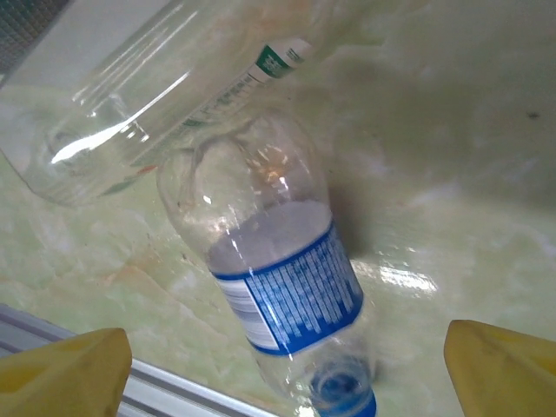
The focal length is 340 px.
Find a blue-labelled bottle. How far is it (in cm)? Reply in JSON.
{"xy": [317, 329], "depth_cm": 12.7}
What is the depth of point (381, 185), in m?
0.16
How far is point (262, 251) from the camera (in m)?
0.12
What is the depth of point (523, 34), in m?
0.13
